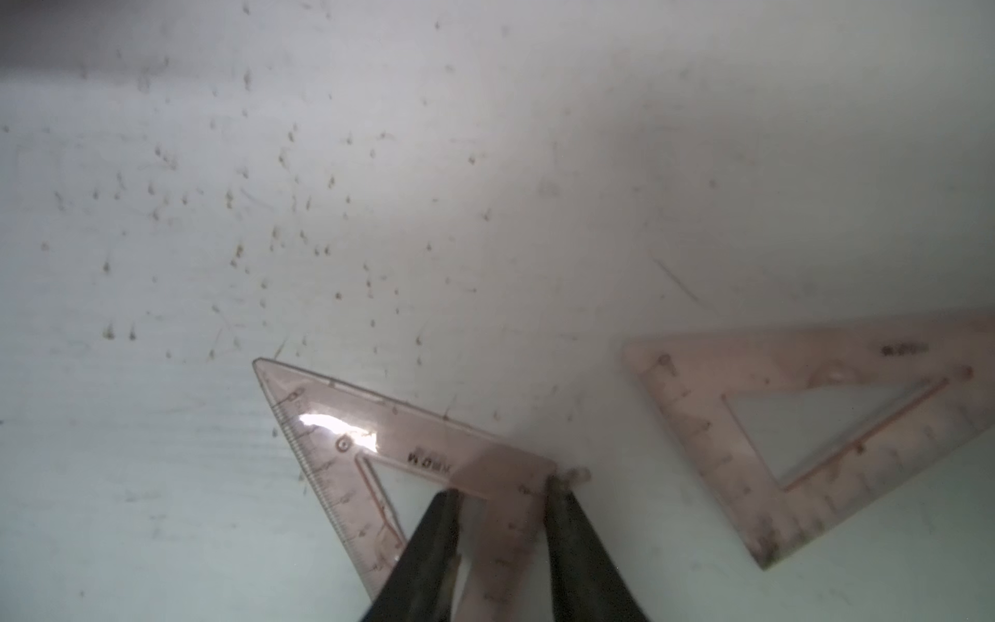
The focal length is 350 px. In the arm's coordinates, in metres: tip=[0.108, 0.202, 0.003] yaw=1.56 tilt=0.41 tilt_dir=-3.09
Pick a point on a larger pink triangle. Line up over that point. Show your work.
Larger pink triangle: pixel (700, 410)
Going straight down, the gripper lands at: (499, 507)
Gap right in the image: about 0.054 m
Gap up in the image: about 0.026 m
Image right, in the arm's axes = (cos(yaw), sin(yaw)) = (cos(1.56), sin(1.56)) = (0.011, 1.000)
Image up, in the arm's axes = (-sin(yaw), cos(yaw)) = (-1.000, 0.011)
Move = gap right * image right + gap up * image up = 0.054 * (0.011, 1.000) + 0.026 * (-1.000, 0.011) = (-0.025, 0.054) m
New position = tip + move = (0.108, 0.202) + (-0.025, 0.054) = (0.083, 0.256) m
Length of the move = sqrt((-0.025)^2 + 0.054^2) = 0.060 m
Already lined up (within 0.02 m)? 0.060 >= 0.02, so no
